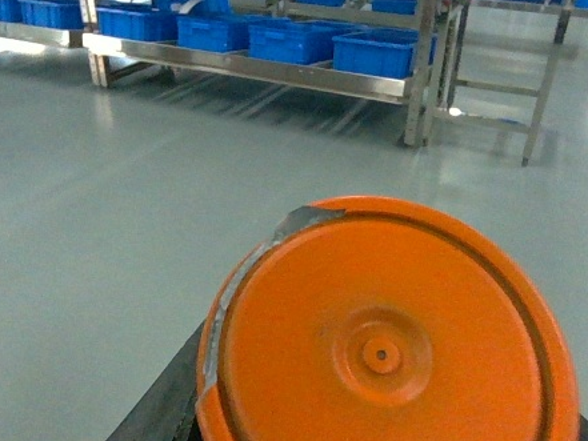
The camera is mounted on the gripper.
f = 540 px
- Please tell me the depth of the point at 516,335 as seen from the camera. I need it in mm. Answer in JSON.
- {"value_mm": 67}
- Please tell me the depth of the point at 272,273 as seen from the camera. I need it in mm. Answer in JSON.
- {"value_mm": 69}
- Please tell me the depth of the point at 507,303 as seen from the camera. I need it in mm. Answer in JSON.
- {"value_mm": 67}
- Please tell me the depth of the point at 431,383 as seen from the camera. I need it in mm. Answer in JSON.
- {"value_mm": 66}
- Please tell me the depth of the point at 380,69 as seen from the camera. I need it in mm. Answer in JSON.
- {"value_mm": 2384}
